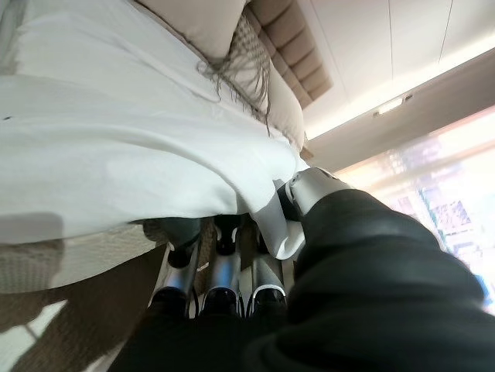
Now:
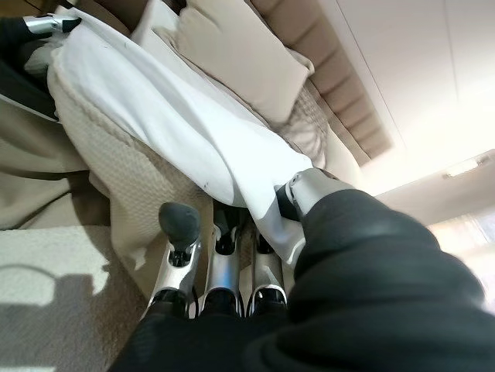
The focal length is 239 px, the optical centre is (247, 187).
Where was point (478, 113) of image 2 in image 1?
[407, 51]
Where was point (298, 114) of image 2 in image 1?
[237, 48]
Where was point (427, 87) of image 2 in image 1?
[364, 23]
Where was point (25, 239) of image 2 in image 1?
out of view
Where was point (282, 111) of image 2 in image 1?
[221, 44]
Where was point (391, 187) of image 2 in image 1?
[331, 127]
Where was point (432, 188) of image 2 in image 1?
[365, 126]
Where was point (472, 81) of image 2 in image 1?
[403, 17]
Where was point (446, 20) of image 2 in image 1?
out of view
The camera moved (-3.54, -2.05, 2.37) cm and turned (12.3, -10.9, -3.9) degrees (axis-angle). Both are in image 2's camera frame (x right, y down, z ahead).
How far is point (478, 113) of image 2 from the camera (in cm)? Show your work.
Same point in image 1: (407, 51)
Lens distortion: small
Corrected for the turn = (407, 51) rotated by (-12.3, 10.9, 3.9) degrees = (471, 110)
Parallax in x = 471 - 478 = -7 px, too small to triangulate
Depth ≈ 178.9 cm
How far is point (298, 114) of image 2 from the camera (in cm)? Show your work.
Same point in image 1: (237, 48)
Lens distortion: small
Corrected for the turn = (237, 48) rotated by (-12.3, 10.9, 3.9) degrees = (289, 110)
Parallax in x = 289 - 298 = -9 px, too small to triangulate
Depth ≈ 118.7 cm
